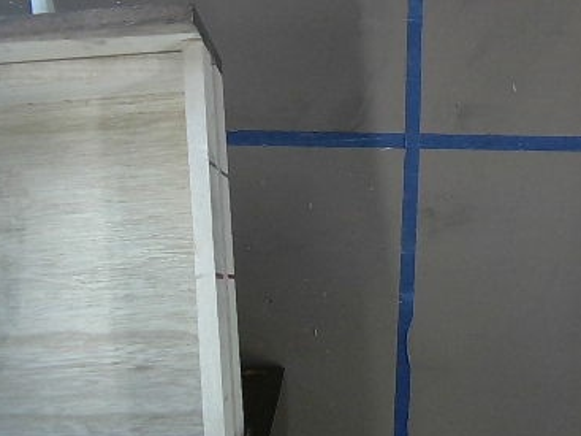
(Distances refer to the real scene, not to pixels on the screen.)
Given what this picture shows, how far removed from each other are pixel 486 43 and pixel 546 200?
110mm

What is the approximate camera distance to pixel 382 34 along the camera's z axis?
0.475 m

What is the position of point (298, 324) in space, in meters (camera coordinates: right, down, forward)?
(0.005, 0.072, 0.495)

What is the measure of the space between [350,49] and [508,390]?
25.2 centimetres

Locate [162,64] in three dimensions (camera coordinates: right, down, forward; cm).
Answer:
(-6.1, -7.3, 36.0)

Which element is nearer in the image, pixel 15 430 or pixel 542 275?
pixel 15 430

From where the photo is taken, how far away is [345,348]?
1.620 ft

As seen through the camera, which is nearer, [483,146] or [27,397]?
[27,397]

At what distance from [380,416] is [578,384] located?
137mm

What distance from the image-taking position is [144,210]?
384 mm

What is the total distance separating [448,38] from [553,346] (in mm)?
216

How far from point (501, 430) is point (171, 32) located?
34.0 centimetres

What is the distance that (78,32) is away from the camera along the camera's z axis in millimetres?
330

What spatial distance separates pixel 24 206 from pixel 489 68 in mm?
293

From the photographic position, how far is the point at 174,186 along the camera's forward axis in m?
0.384

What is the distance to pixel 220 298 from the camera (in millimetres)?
346

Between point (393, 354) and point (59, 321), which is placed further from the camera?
point (393, 354)

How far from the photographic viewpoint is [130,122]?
0.389 m

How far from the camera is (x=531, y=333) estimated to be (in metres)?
0.485

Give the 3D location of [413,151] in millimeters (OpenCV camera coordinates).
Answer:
(81, -44, 480)

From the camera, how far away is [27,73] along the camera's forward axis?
1.200 ft
